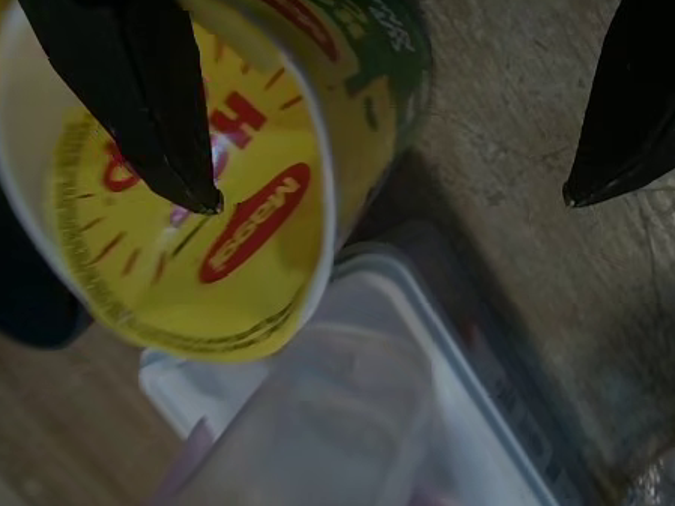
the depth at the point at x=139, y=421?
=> Relative to the camera, the point at x=139, y=421 sits at a depth of 404 millimetres.
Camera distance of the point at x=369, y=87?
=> The camera's distance to the point at x=369, y=87 comes out to 156 millimetres.
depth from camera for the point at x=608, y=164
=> In camera coordinates, the point at x=608, y=164 has a depth of 96 millimetres.
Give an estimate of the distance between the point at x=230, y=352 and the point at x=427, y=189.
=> The Euclidean distance from the point at x=230, y=352 to the point at x=427, y=189 measures 106 millimetres.
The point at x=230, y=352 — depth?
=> The camera's distance to the point at x=230, y=352 comes out to 148 millimetres.
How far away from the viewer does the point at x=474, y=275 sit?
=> The point at x=474, y=275 sits 229 millimetres from the camera.
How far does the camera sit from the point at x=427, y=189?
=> The estimated depth of the point at x=427, y=189 from the camera is 222 millimetres.
